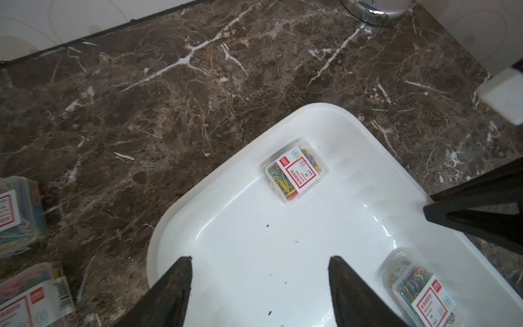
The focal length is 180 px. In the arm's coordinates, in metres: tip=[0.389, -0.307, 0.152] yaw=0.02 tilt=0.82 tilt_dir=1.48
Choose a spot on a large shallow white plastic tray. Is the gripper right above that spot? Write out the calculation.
Large shallow white plastic tray: pixel (260, 267)
Where the gripper would land: (246, 247)
Gap right in the image ≈ 0.017 m
Gap up in the image ≈ -0.020 m
Image right, in the arm's axes = (cos(yaw), sin(yaw)) = (cos(0.02), sin(0.02)) = (1.000, 0.020)
Image up, in the arm's axes = (-sin(yaw), cos(yaw)) = (-0.020, 1.000)
Move = gap right * image right + gap up * image up = 0.017 * (1.000, 0.020) + (-0.020) * (-0.020, 1.000) = (0.017, -0.020) m
New position = tip + move = (0.389, -0.307) + (0.017, -0.020) = (0.406, -0.327) m
Length of the move = sqrt(0.017^2 + (-0.020)^2) = 0.026 m
Lined up (within 0.02 m)? 0.026 >= 0.02, so no
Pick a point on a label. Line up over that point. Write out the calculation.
Label: pixel (293, 162)
Where the gripper would land: (246, 247)
Gap right in the image ≈ 0.055 m
Gap up in the image ≈ 0.092 m
Image right, in the arm's axes = (cos(yaw), sin(yaw)) = (cos(0.02), sin(0.02)) = (1.000, 0.020)
Image up, in the arm's axes = (-sin(yaw), cos(yaw)) = (-0.020, 1.000)
Move = gap right * image right + gap up * image up = 0.055 * (1.000, 0.020) + 0.092 * (-0.020, 1.000) = (0.053, 0.093) m
New position = tip + move = (0.389, -0.307) + (0.053, 0.093) = (0.442, -0.214) m
Length of the move = sqrt(0.053^2 + 0.093^2) = 0.107 m
Lined up before moving (within 0.02 m)? 0.107 >= 0.02, so no
